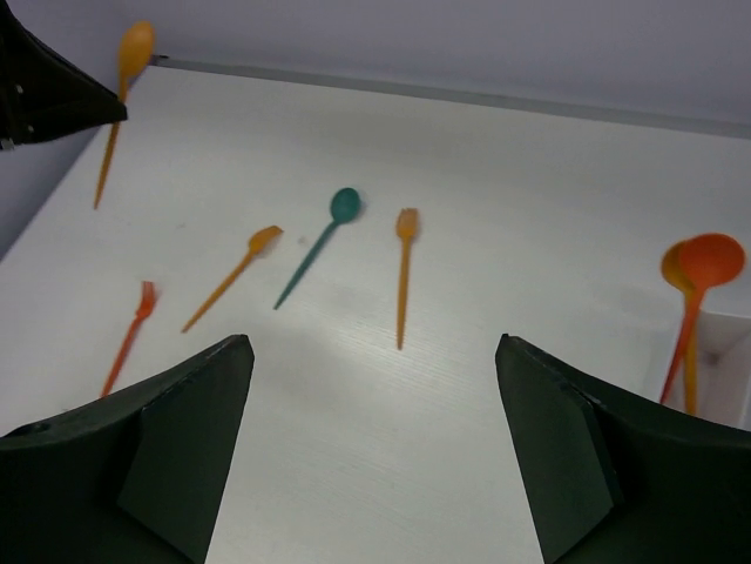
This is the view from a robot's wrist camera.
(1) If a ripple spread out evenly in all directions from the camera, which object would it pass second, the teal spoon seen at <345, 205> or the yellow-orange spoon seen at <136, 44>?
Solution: the teal spoon
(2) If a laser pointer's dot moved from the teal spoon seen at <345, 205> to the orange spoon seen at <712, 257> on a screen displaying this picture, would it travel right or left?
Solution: right
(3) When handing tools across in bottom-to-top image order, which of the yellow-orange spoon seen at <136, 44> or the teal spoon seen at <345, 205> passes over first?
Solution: the teal spoon
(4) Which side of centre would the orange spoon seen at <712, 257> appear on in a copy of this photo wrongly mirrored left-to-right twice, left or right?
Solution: right
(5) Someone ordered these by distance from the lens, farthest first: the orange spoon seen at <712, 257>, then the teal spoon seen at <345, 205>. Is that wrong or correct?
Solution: wrong
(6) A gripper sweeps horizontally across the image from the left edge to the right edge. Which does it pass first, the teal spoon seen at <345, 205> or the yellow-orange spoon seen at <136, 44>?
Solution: the yellow-orange spoon
